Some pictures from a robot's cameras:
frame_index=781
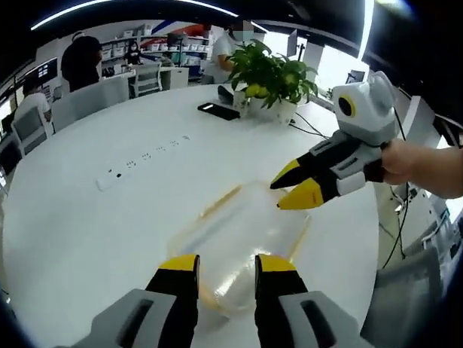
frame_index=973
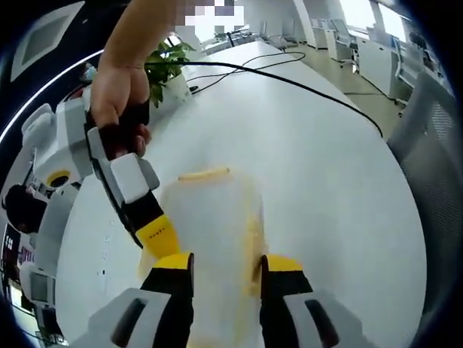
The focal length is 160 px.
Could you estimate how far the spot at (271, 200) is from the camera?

20.3cm

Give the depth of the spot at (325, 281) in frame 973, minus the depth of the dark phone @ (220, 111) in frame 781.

-47.7cm

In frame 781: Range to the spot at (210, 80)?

117.6cm

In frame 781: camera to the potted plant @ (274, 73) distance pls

46.6cm

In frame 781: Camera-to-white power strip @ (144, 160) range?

32.3cm

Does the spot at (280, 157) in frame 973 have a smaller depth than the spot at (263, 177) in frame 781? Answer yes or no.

yes

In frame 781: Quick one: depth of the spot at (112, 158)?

31.3cm

